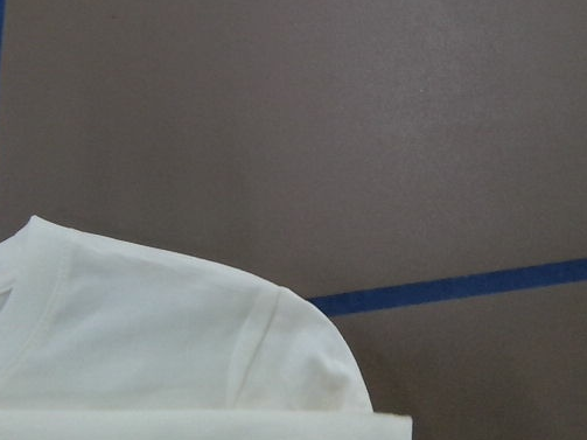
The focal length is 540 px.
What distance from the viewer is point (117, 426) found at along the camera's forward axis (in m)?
0.238

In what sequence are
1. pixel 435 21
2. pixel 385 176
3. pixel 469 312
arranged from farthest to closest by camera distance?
pixel 435 21 > pixel 385 176 > pixel 469 312

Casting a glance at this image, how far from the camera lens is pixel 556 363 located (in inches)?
9.19

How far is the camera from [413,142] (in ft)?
0.892

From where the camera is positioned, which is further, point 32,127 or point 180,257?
point 32,127

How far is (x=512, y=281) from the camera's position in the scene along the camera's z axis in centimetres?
24.6

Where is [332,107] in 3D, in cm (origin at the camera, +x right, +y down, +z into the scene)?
(2.0, -5.9, 28.3)

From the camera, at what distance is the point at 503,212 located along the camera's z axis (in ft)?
0.838

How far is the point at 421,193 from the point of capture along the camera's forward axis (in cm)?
26.3

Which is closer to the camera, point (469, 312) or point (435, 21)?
point (469, 312)

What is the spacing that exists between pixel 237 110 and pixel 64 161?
0.318 ft

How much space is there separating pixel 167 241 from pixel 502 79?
191mm

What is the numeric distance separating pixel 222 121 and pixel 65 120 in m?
0.089

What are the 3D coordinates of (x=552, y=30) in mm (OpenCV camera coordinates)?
(139, -101, 281)

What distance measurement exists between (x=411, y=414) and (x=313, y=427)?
4.4 centimetres

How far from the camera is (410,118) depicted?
0.276 m

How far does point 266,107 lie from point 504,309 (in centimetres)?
15.6

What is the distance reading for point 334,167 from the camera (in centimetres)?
27.3

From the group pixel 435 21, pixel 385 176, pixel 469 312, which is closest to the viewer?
pixel 469 312

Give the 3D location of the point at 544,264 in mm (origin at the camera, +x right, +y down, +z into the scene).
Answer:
(116, 20, 246)

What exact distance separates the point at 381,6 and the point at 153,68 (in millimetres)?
133

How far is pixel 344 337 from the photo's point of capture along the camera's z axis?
0.248 m
